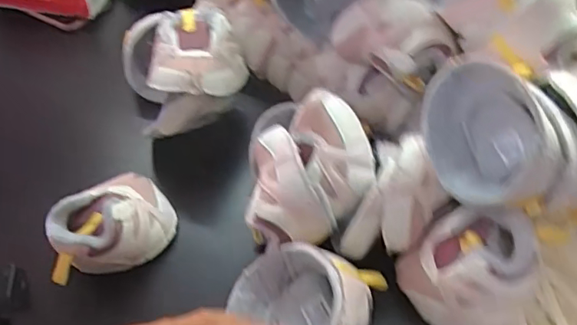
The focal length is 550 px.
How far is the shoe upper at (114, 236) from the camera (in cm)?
48.3
